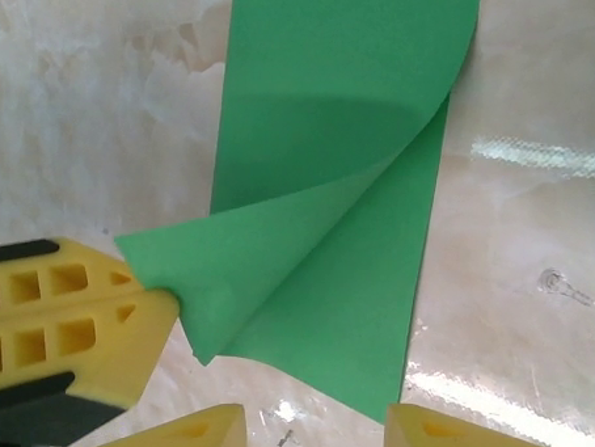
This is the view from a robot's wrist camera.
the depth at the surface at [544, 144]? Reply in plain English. Depth: 5.4 inches.
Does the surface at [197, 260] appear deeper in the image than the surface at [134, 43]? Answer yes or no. no
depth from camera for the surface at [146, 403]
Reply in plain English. Somewhere near 10.9 inches.
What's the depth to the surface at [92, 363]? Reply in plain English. Approximately 5.6 inches.
